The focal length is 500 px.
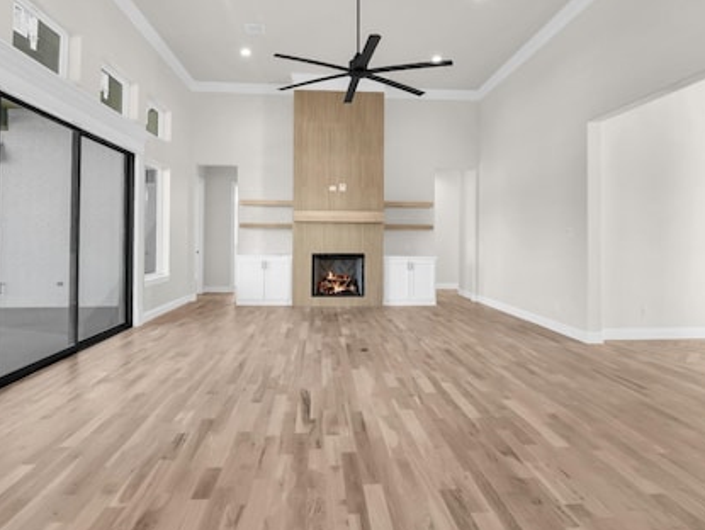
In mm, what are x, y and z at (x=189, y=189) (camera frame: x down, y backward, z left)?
(-1226, -7863, 2601)

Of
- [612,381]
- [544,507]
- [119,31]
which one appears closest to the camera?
[544,507]

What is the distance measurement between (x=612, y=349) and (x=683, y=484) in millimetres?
2889

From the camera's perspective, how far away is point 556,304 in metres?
5.72

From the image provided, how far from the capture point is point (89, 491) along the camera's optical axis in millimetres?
2027

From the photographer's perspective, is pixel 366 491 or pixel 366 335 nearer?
pixel 366 491

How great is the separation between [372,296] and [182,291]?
2.88m

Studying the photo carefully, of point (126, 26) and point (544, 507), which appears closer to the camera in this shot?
point (544, 507)

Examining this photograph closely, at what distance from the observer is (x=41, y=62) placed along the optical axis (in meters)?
3.82

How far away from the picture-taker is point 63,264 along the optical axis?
14.0ft

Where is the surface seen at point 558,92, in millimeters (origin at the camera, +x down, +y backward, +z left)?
(-1967, -5541, -2328)

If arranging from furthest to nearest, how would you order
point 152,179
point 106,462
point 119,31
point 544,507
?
point 152,179 > point 119,31 > point 106,462 > point 544,507

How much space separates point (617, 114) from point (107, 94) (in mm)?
5049

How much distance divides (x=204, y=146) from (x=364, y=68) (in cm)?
457

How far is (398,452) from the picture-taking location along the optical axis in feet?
7.93

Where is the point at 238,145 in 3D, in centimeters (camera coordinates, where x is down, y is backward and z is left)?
(-200, -811, 188)

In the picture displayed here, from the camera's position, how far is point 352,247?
25.0ft

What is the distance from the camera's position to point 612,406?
3.14 metres

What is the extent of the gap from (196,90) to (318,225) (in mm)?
3056

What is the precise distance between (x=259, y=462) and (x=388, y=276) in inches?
226

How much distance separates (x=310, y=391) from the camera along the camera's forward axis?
3389 mm

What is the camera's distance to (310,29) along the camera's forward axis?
227 inches

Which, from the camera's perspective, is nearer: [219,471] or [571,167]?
[219,471]
